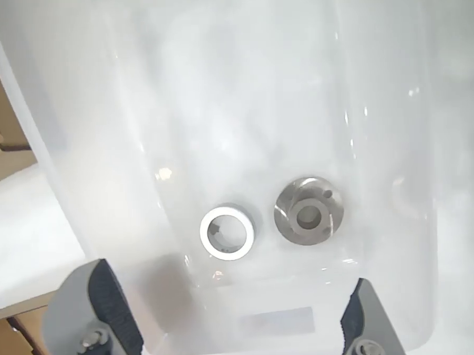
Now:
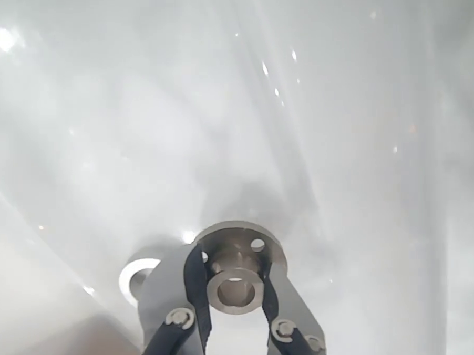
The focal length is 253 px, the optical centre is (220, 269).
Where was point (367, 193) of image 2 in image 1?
[400, 190]
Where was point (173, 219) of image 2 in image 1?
[253, 185]
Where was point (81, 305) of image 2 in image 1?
[161, 242]
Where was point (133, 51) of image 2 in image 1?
[259, 68]
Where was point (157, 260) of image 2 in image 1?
[233, 209]
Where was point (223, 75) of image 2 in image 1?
[313, 92]
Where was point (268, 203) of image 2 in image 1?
[325, 185]
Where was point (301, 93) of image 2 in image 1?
[363, 111]
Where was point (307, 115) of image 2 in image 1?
[364, 126]
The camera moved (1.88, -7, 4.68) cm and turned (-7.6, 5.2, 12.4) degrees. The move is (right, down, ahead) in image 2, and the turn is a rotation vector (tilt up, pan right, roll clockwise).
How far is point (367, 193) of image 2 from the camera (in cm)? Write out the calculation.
In image 1: (400, 190)
Lens distortion: too large to triangulate
Depth ≈ 14.5 cm
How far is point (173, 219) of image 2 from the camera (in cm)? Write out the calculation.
In image 1: (253, 185)
Lens distortion: small
Corrected for the turn = (253, 185) rotated by (7.6, -5.2, -12.4) degrees = (208, 144)
Disparity in y = 144 − 219 = -75 px
Pixels from centre = 144 − 269 = -125 px
Depth = (focal length × move down − pixels from centre × move ahead) / disparity = (253 × (-7) − (-125) × 4.68) / (-75) = (-1771 − (-585)) / (-75) = -1186 / (-75) = 15.8 cm
